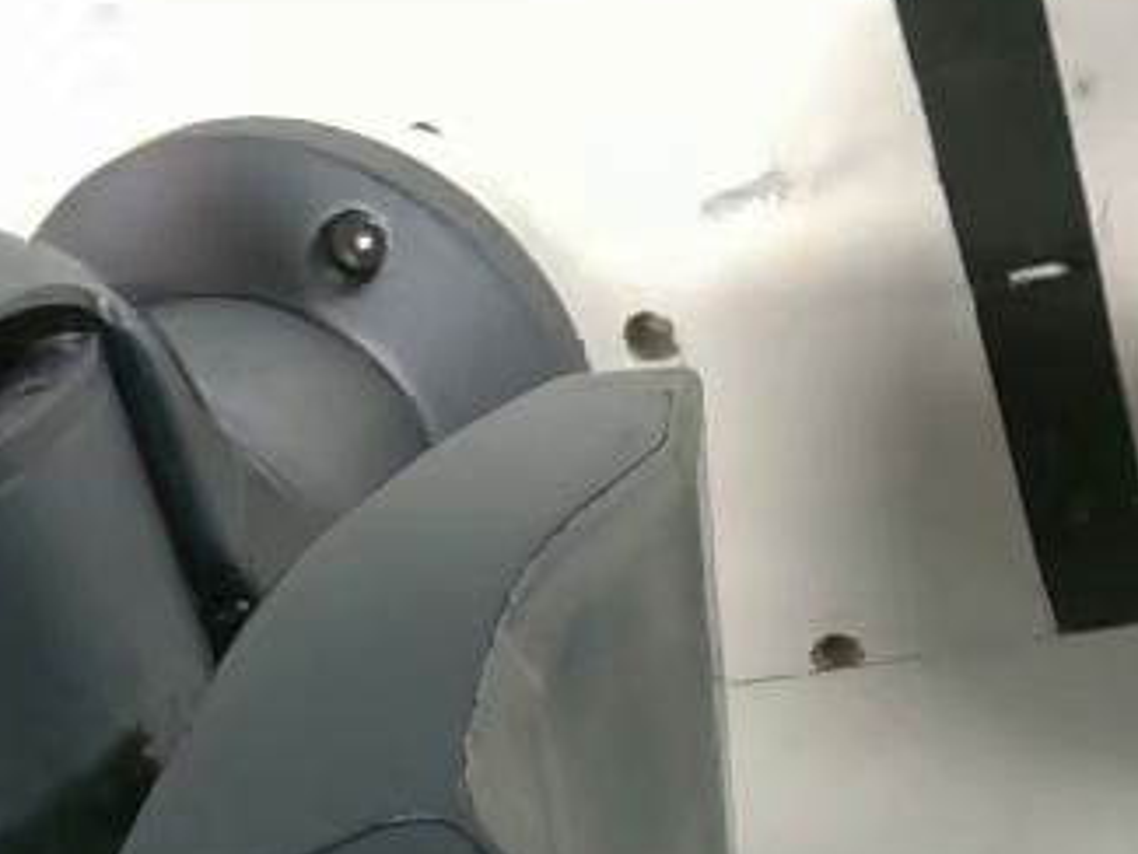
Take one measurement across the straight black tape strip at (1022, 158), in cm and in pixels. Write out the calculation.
True span ≈ 1.9 cm
Edges: (941, 176), (1071, 148)
Span in the image = √((1071 − 941)² + (176 − 148)²) = 133 px
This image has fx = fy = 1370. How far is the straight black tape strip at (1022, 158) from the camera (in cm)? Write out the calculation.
Distance from the camera = focal length × true span ÷ span in the image = 1370 × 1.9 ÷ 133 = 19.6 cm
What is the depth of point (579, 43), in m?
0.204
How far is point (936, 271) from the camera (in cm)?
21.4
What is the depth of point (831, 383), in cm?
22.7
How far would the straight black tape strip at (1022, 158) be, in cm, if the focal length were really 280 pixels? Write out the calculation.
Distance from the camera = focal length × true span ÷ span in the image = 280 × 1.9 ÷ 133 = 4.0 cm
